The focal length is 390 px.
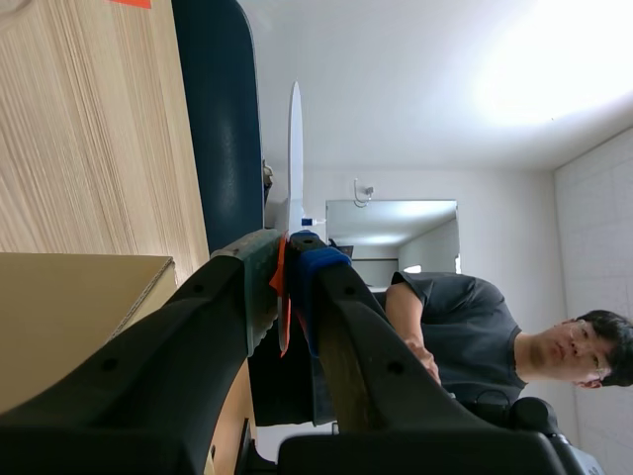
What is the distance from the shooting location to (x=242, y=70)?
1.793ft

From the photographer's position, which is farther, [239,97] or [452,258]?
[452,258]

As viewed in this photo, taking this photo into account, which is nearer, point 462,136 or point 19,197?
point 19,197

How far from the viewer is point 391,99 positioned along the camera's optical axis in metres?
1.887

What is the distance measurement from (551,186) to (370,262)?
1.494m

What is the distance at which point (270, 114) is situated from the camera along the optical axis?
205.5 centimetres

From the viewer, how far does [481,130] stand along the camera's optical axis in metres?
2.194

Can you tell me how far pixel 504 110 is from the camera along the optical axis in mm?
1968

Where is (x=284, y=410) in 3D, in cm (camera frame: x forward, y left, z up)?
(106.4, 10.6, -48.3)

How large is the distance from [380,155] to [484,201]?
0.857 metres

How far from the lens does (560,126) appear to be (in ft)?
6.946

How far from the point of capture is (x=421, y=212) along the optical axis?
115.02 inches

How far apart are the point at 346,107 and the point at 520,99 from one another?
84.5 cm

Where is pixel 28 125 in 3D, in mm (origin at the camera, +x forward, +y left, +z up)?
(227, 175, 66)

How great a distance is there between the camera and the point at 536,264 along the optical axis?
272.2cm

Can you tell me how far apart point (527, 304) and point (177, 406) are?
9.969ft

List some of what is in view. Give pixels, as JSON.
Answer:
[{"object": "paddle", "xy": [295, 148]}, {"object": "person", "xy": [476, 328]}]

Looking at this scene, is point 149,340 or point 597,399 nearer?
point 149,340
